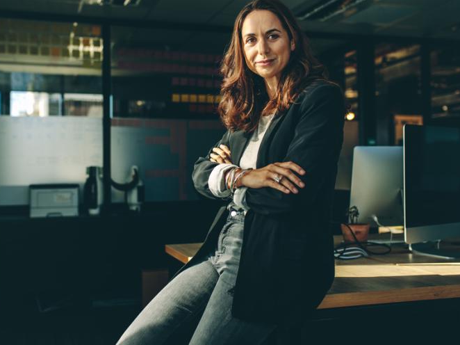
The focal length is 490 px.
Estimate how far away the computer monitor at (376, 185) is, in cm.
231.4
